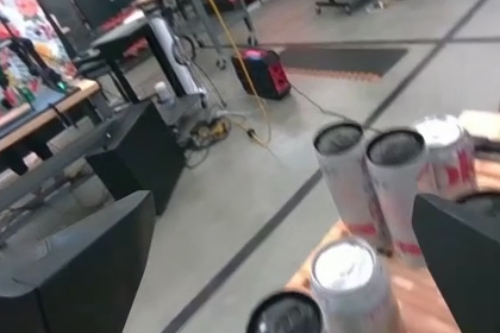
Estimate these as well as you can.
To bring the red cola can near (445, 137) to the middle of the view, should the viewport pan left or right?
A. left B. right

B. right

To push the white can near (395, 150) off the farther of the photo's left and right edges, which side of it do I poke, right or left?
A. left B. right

B. right

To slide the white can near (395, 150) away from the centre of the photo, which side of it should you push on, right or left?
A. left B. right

A. left

